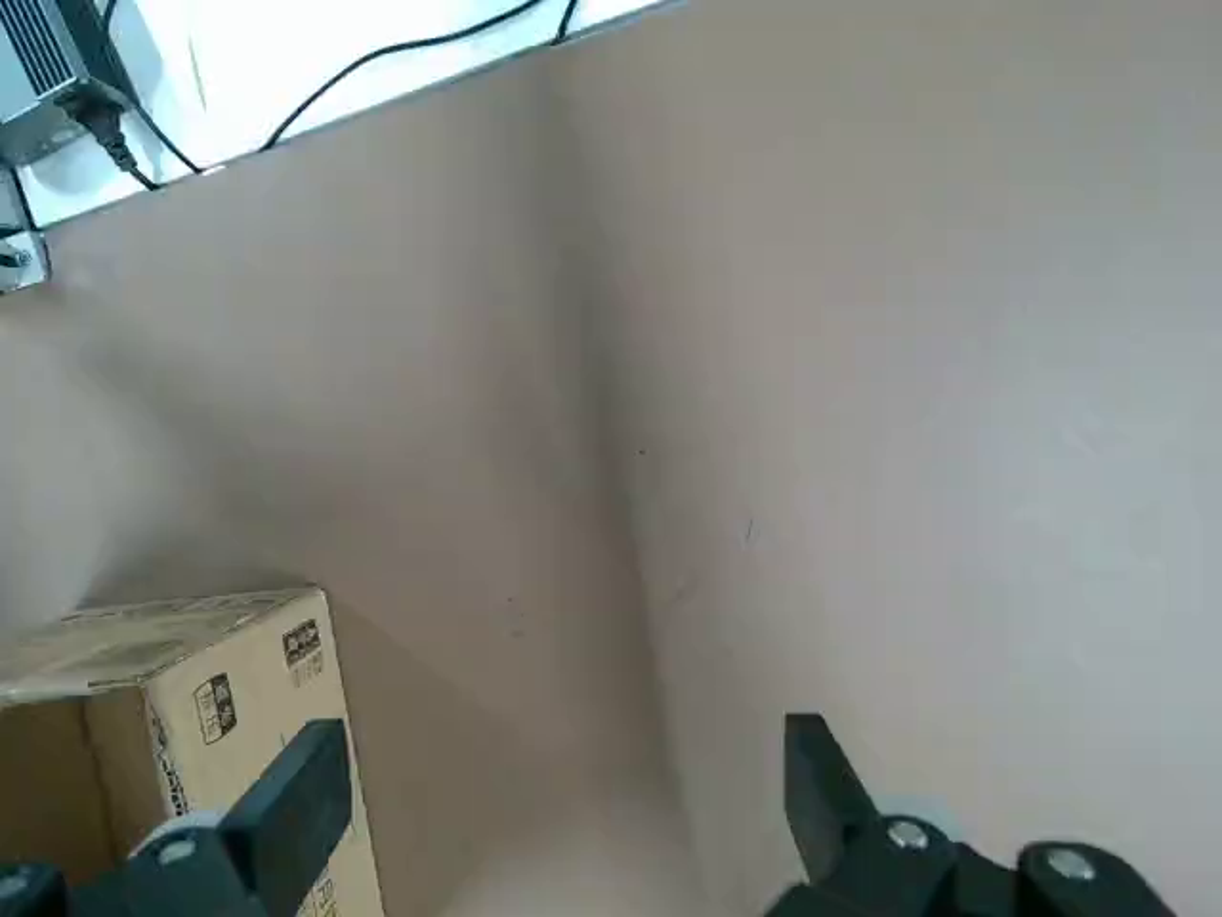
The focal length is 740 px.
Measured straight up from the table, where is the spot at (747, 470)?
It's 0.0 cm up.
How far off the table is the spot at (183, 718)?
It's 18.0 cm up.
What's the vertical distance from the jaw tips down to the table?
The drop is 40.4 cm.
